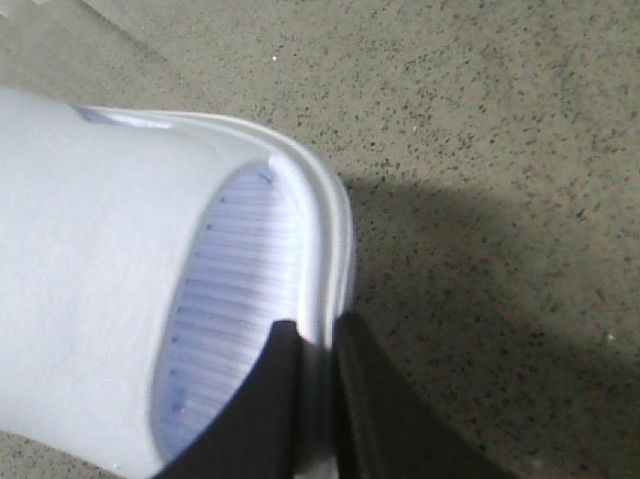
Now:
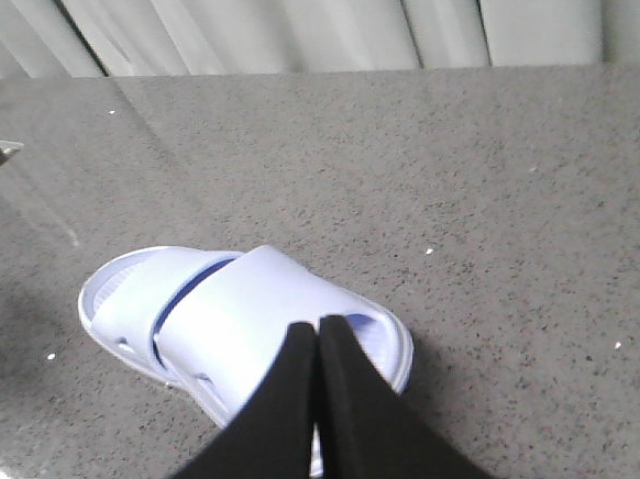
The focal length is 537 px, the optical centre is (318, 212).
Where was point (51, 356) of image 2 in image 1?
hidden
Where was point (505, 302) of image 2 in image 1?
[521, 185]
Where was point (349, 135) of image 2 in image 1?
out of view
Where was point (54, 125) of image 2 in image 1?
[26, 64]
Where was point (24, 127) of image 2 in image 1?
[3, 73]
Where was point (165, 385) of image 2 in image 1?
hidden
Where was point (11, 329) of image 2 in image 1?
hidden
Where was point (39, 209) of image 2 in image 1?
hidden
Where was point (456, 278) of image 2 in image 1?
[452, 161]
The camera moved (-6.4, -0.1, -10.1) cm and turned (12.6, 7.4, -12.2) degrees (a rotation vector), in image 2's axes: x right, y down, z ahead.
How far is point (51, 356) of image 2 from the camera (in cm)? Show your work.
Match in image 1: hidden, so can't triangulate
Estimated depth ~ 46.0 cm
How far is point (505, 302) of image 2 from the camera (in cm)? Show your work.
Match in image 1: (521, 185)
Lens distortion: small
Without the rotation = (521, 185) rotated by (-12.6, -7.4, 12.2) degrees = (437, 338)
Parallax in x = 437 - 505 = -68 px
Pixels from centre = 437 - 318 = 119 px
Depth = (focal length * move right - pixels from centre * move ahead) / parallax = (537 * (-6.4) - 119 * (-10.1)) / (-68) = (-3436.8 - (-1201.9)) / (-68) = -2234.9 / (-68) = 32.9 cm
